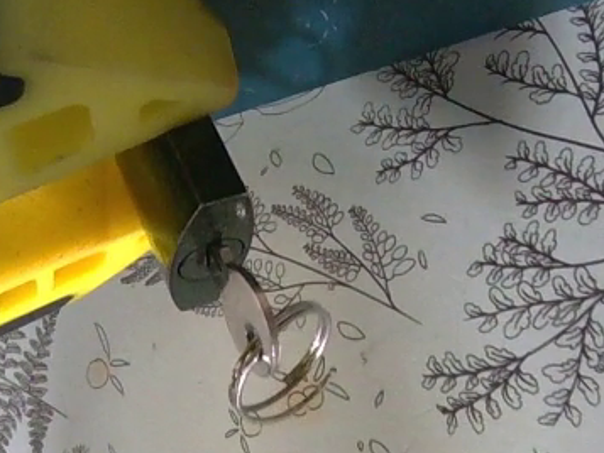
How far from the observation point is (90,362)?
172 millimetres

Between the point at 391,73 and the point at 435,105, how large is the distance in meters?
0.013

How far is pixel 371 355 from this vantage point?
5.03 inches

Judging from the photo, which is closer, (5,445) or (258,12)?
(258,12)

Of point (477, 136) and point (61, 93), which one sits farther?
point (477, 136)

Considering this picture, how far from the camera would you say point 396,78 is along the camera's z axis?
0.140 meters

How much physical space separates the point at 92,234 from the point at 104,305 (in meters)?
0.069

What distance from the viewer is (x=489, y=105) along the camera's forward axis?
0.416ft

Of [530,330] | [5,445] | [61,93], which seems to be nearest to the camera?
[61,93]

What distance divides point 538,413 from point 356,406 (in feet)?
0.113

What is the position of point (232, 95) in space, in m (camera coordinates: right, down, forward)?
(-0.010, -0.019, 0.098)

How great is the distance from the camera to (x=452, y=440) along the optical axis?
0.115m

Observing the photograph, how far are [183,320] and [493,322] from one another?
7.4cm

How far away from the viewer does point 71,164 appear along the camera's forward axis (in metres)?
0.085

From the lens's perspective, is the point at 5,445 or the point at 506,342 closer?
the point at 506,342

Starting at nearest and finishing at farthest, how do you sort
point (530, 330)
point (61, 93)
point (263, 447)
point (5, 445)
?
point (61, 93) → point (530, 330) → point (263, 447) → point (5, 445)

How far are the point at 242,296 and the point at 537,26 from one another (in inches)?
2.94

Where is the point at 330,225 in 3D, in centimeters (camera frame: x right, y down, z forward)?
(0.6, 0.0, 14.0)

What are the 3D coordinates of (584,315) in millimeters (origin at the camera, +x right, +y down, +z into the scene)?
(46, 15, 109)

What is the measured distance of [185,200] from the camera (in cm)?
9.3

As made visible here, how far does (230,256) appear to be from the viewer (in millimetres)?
101

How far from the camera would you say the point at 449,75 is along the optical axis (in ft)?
0.436
